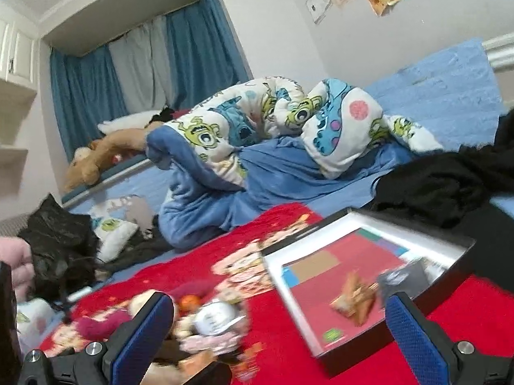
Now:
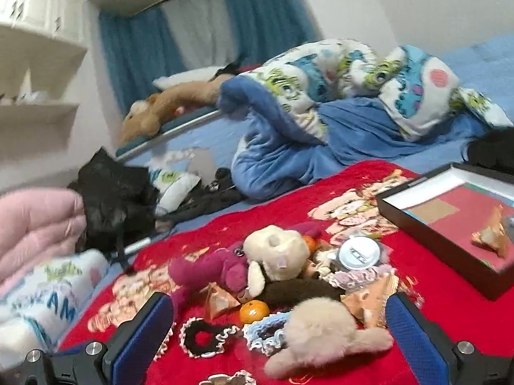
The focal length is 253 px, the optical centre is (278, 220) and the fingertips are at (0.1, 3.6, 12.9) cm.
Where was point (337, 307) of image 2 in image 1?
[157, 374]
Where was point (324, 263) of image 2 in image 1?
[184, 327]
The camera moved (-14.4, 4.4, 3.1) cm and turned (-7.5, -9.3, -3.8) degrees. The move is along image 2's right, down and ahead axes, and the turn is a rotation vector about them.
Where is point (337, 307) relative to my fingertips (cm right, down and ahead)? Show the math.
Match in image 1: (157, 374)
Lens distortion: too large to triangulate
Depth by eye ~ 19.1 cm
Right of the camera ~ 4.8 cm
Down from the camera ~ 7.0 cm
Offset = (right, down, depth) - fingertips = (4.8, 7.0, 19.1) - (0.1, 3.6, 12.9) = (4.7, 3.4, 6.2) cm
If I closed now, would that point be between the fingertips? no
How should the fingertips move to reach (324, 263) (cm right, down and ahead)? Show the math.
Match in image 1: (184, 327)
Lens distortion: too large to triangulate
Depth by eye ~ 31.3 cm
Right of the camera = (x - centre x) * depth / focal length = (324 - 278) * 31.3 / 253 = 5.7 cm
Down from the camera = (y - centre y) * depth / focal length = (263 - 220) * 31.3 / 253 = 5.3 cm
Offset = (right, down, depth) - fingertips = (5.7, 5.3, 31.3) - (0.1, 3.6, 12.9) = (5.6, 1.7, 18.4) cm
If I closed now, would that point be between the fingertips? no
